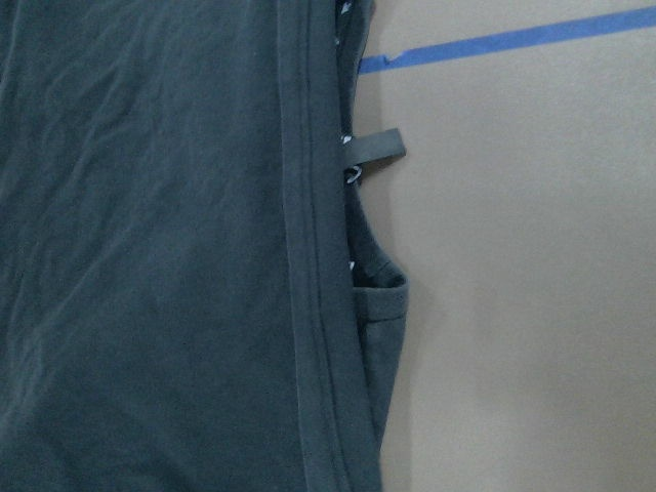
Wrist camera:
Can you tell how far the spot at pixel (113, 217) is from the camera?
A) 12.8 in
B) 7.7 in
A
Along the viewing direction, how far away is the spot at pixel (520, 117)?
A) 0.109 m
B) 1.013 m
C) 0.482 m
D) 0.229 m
D
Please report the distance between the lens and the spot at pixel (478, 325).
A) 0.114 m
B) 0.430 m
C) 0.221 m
C
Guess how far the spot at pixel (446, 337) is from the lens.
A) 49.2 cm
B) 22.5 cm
B
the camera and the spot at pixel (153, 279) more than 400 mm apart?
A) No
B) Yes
A
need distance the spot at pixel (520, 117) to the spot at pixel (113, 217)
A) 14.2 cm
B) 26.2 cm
B
